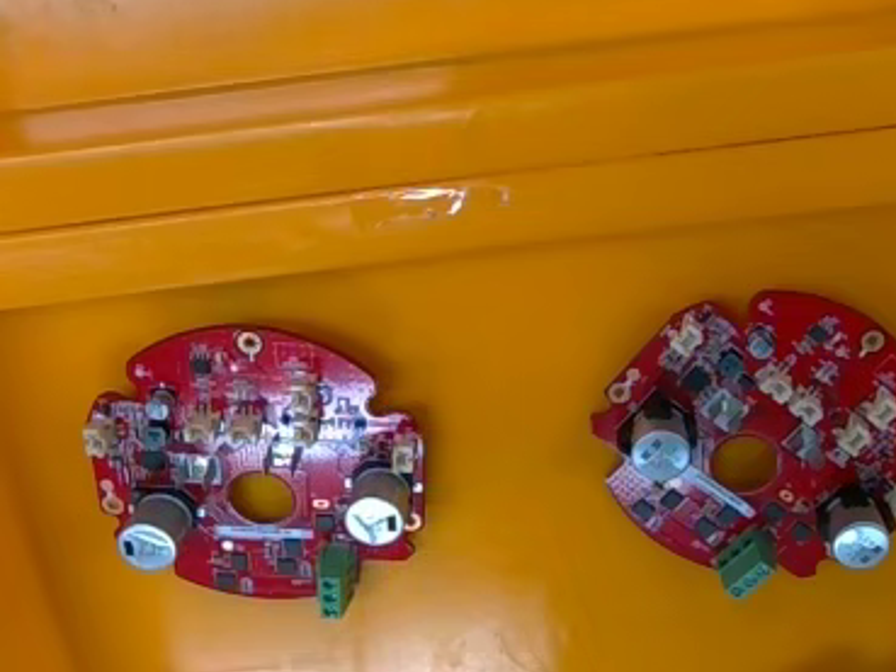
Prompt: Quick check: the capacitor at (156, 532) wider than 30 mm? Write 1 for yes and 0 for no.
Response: 0

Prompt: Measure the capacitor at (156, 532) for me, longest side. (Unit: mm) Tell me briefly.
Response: Lengthwise, the capacitor at (156, 532) comes in at around 22 mm.

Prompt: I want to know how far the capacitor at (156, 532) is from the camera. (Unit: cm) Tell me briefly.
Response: The distance from the camera to the capacitor at (156, 532) is 25.3 cm.

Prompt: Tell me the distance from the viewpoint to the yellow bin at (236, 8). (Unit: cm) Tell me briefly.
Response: The distance from the camera to the yellow bin at (236, 8) is 23.5 cm.

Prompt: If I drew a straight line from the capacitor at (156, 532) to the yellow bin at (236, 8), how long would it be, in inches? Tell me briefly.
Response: The capacitor at (156, 532) and the yellow bin at (236, 8) sit about 5.4 in from each other.

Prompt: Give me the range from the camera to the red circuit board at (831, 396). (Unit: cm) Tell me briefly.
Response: The z-distance from the camera to the red circuit board at (831, 396) is 26.1 cm.

